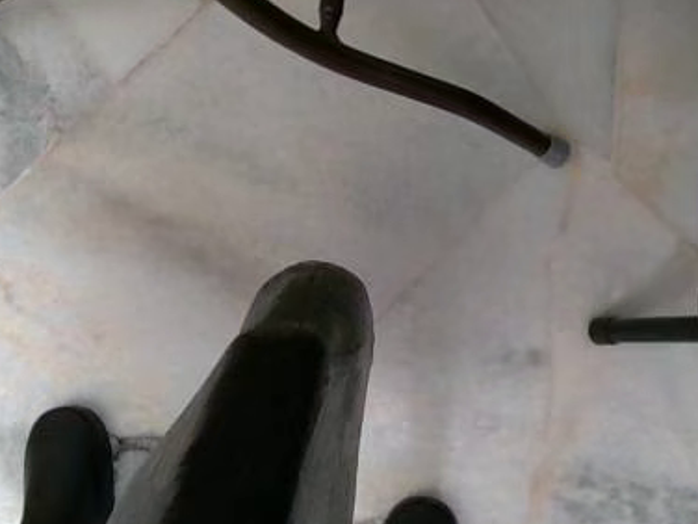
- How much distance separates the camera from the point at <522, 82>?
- 67.1 cm.
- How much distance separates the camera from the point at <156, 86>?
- 70.1 cm.
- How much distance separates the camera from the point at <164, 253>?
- 68.0 cm.
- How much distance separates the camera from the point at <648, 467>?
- 61.5 cm.
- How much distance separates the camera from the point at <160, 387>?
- 66.5 cm.
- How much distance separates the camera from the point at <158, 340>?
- 67.0 cm.
